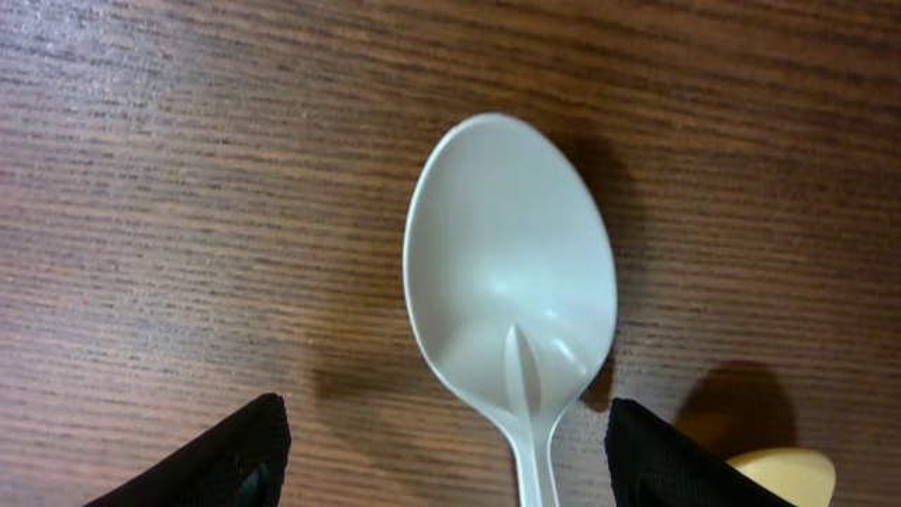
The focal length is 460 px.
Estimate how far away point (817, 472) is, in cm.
9.0
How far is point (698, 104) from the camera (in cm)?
8.0
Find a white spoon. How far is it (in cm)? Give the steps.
Pixel: (508, 258)
Endpoints: (410, 316), (615, 305)
Size in the image = √((615 - 410)² + (316 - 305)²) = 205 px
Physical size ≈ 3.7 cm
Distance from the camera = focal length × physical size / size in the image = 460 × 3.7 / 205 = 8.3 cm
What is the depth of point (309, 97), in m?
0.081
